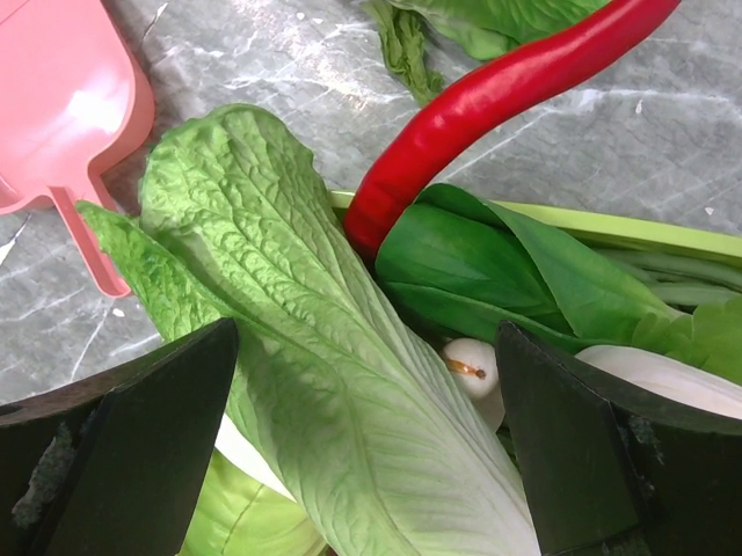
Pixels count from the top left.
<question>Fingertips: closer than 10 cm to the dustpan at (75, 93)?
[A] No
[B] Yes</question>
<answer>[A]</answer>
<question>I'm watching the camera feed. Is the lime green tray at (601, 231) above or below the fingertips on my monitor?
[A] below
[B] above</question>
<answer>[B]</answer>
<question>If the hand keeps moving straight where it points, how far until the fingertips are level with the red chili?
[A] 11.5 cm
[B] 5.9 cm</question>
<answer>[B]</answer>
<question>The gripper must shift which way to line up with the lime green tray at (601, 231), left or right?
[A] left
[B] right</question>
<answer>[B]</answer>
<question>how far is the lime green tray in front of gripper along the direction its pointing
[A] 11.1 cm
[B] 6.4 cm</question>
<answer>[B]</answer>
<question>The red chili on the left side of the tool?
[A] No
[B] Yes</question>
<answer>[A]</answer>
